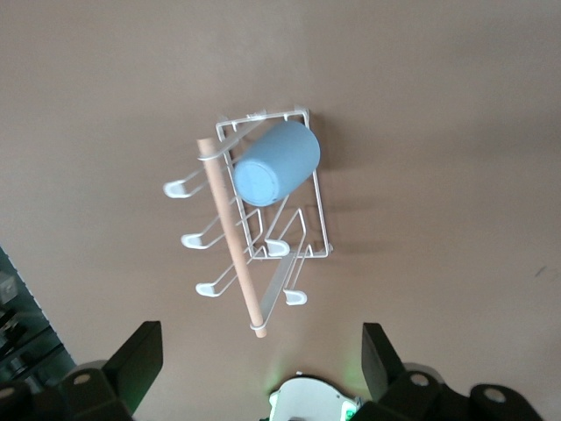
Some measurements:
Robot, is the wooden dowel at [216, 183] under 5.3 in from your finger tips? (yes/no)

No

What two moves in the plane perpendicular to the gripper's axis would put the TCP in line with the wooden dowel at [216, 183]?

Left 2.2 in / up 3.0 in

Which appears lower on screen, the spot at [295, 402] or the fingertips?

The spot at [295, 402]

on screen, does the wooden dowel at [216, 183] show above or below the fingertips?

Above

